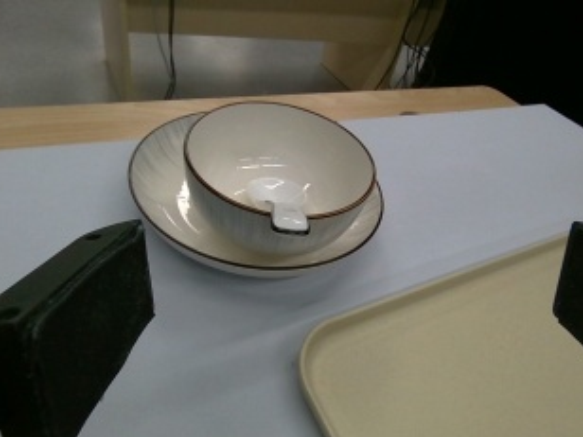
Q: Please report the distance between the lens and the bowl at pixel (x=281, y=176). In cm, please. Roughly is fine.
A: 30 centimetres
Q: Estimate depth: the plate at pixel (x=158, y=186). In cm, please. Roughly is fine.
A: 29 centimetres
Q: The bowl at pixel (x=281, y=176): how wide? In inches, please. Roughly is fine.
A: 4 inches
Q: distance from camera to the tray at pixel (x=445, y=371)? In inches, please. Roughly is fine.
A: 10 inches
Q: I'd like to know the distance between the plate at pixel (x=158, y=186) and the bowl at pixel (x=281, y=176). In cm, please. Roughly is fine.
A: 9 centimetres
